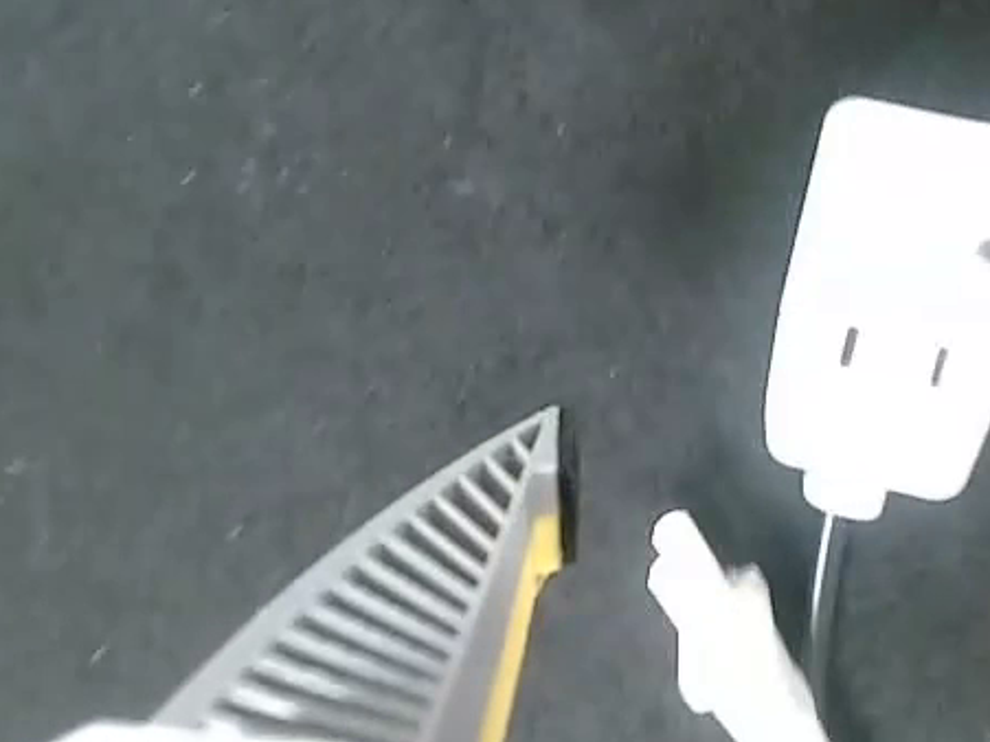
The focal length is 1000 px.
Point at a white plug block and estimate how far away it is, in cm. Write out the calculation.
Pixel: (901, 325)
Edge pixels: (856, 520), (952, 116)
Size in the image = √((952 - 856)² + (520 - 116)²) = 415 px
Physical size ≈ 5.9 cm
Depth = focal length × physical size / size in the image = 1000 × 5.9 / 415 = 14.2 cm
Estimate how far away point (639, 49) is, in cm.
14.9
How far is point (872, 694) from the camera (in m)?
0.157
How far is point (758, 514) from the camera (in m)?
0.156
